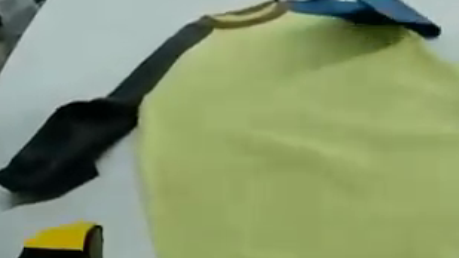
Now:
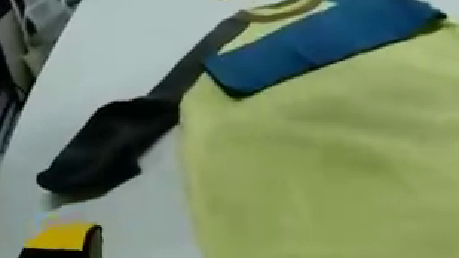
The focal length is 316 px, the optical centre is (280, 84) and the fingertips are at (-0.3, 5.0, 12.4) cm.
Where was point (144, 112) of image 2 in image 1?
[103, 114]
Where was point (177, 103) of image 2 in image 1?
[137, 105]
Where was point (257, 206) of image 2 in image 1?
[215, 211]
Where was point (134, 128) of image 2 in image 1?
[93, 129]
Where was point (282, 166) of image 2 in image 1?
[242, 172]
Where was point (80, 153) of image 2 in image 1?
[39, 152]
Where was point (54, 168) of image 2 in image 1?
[12, 166]
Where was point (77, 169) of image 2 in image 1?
[36, 169]
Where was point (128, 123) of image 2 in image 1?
[87, 124]
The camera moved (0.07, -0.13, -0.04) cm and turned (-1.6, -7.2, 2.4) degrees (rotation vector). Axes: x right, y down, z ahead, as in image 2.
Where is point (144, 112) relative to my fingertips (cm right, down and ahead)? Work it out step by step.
Same point in image 1: (103, 114)
Lens distortion: too large to triangulate
Estimated depth ≈ 29.0 cm
Right of the camera ≈ -13.5 cm
Down from the camera ≈ 2.8 cm
From the fingertips = (right, down, depth) − fingertips = (-13.5, 2.8, 29.0) − (-0.3, 5.0, 12.4) = (-13.2, -2.2, 16.6) cm
Between the fingers? no
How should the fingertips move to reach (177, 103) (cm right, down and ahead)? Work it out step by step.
Same point in image 1: (137, 105)
Lens distortion: too large to triangulate
Estimated depth ≈ 31.4 cm
Right of the camera ≈ -10.7 cm
Down from the camera ≈ 1.9 cm
From the fingertips = (right, down, depth) − fingertips = (-10.7, 1.9, 31.4) − (-0.3, 5.0, 12.4) = (-10.4, -3.1, 19.0) cm
Between the fingers? no
